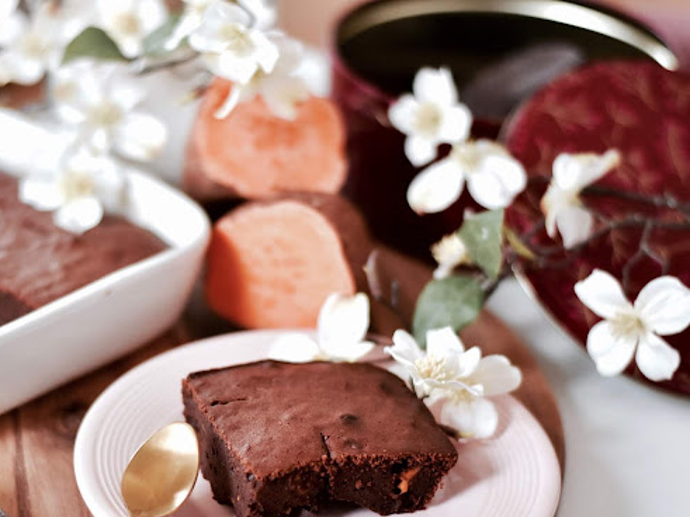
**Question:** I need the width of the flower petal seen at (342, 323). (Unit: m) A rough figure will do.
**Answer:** That'd be about 0.02 meters.

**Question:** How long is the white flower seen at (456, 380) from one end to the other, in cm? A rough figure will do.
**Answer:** It's about 5 centimeters long.

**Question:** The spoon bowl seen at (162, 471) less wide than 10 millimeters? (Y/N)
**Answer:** N

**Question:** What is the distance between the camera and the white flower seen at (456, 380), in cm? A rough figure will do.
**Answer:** That's 60 centimeters.

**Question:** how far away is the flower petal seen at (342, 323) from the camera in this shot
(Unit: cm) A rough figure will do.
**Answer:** 63 centimeters or so.

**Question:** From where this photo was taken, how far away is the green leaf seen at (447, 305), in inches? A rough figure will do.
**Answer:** Its depth is about 25 inches.

